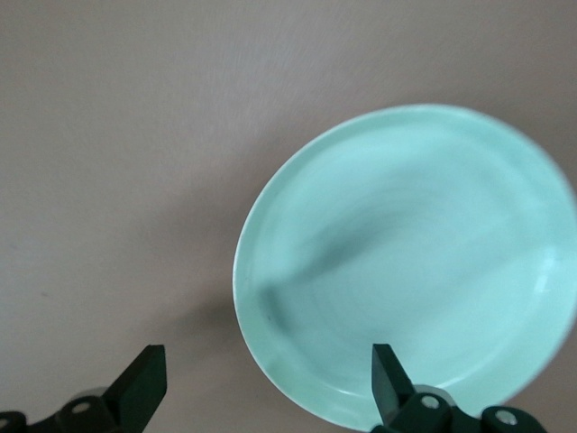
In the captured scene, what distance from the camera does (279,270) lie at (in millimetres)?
195

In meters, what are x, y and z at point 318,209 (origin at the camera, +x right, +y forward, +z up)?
(0.015, 0.188, 0.006)

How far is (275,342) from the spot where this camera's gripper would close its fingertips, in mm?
38

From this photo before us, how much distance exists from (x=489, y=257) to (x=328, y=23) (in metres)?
0.152

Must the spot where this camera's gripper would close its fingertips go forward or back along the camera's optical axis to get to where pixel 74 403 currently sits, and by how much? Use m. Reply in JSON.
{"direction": "back", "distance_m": 0.061}

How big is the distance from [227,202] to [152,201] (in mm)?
42

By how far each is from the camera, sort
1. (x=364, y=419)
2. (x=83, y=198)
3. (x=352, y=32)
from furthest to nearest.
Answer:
1. (x=364, y=419)
2. (x=83, y=198)
3. (x=352, y=32)

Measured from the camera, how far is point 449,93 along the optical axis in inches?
7.00

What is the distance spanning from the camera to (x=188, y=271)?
20.3 cm

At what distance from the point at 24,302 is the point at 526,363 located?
0.304m

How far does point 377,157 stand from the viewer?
0.590 feet

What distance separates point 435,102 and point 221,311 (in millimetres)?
167

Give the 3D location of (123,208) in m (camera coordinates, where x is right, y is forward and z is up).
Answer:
(-0.093, 0.194, 0.006)

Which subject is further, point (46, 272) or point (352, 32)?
point (46, 272)

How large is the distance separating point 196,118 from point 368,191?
9.8cm

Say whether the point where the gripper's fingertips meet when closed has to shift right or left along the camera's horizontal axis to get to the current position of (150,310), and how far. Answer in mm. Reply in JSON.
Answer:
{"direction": "left", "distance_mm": 75}

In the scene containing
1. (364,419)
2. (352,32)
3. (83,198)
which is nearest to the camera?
(352,32)

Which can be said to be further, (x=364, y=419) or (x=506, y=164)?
(x=364, y=419)

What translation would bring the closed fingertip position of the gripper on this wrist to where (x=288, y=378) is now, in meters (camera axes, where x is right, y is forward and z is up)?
(0.008, 0.038, -0.029)

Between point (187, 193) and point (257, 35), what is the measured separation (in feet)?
0.291

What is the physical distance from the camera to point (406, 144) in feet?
0.580

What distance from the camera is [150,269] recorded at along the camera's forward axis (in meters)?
0.203

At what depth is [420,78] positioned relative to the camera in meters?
0.176

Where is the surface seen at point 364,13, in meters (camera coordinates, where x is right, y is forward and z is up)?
(0.036, 0.169, 0.101)

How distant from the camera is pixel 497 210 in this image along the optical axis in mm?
189

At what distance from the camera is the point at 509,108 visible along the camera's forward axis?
0.589 feet

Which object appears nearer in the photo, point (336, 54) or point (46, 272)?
point (336, 54)
